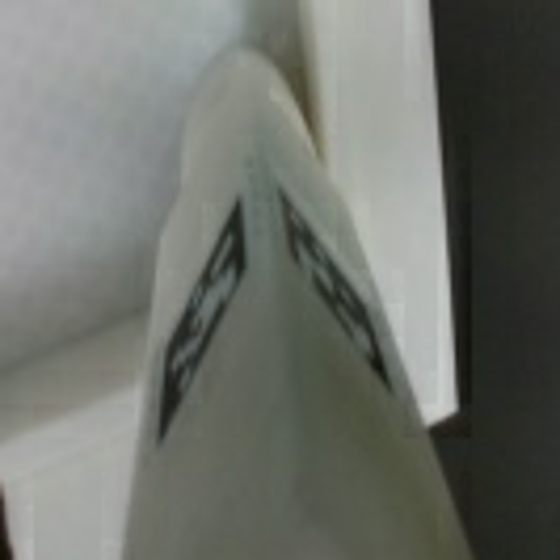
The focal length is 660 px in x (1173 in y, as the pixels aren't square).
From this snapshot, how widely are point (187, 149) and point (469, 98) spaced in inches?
3.19

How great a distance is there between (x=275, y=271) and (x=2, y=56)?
0.369 ft

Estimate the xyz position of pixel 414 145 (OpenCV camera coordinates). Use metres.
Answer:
(0.033, -0.018, 0.162)

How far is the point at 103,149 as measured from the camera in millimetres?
175

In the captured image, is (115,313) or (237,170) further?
(115,313)

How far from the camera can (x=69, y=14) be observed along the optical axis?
6.53 inches

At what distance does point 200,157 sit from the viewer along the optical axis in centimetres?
15.7

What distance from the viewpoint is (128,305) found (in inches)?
7.29

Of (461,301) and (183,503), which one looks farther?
(461,301)

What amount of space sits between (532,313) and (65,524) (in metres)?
0.14

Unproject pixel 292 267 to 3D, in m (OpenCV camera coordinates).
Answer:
(0.002, -0.001, 0.088)

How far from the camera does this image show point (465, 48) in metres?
0.19

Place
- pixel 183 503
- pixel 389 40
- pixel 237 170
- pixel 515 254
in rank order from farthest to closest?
pixel 515 254 → pixel 389 40 → pixel 237 170 → pixel 183 503

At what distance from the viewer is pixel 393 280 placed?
0.17 meters

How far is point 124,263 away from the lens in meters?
0.18

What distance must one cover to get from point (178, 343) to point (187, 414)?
17 millimetres

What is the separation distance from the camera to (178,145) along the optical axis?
0.582ft

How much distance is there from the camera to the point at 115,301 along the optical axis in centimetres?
18.5

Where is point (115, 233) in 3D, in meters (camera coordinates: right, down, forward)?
(-0.045, -0.007, 0.180)

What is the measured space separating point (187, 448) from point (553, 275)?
0.515 feet

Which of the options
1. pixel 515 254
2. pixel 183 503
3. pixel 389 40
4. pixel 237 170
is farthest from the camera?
pixel 515 254

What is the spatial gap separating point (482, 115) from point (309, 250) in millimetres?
111

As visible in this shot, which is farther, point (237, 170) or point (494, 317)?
point (494, 317)
